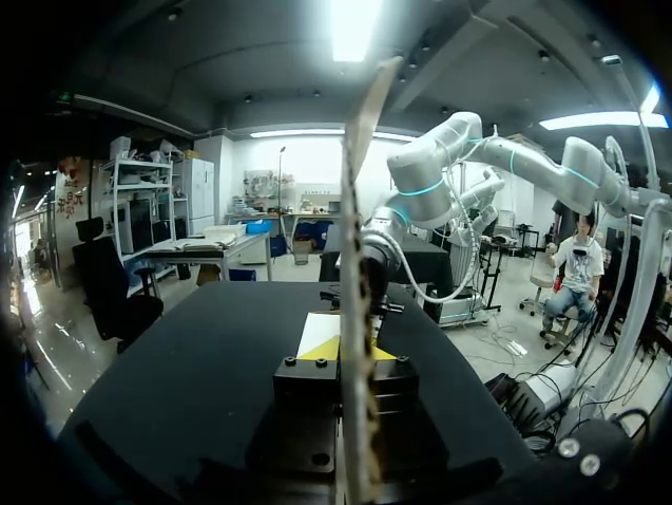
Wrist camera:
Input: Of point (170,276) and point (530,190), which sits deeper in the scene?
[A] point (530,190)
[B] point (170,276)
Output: A
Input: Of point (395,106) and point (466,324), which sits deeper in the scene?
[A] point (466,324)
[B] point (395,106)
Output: B
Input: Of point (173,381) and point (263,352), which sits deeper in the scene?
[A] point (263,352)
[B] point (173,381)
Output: A
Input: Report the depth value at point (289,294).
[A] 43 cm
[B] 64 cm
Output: B
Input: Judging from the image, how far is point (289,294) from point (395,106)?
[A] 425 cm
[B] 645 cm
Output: A
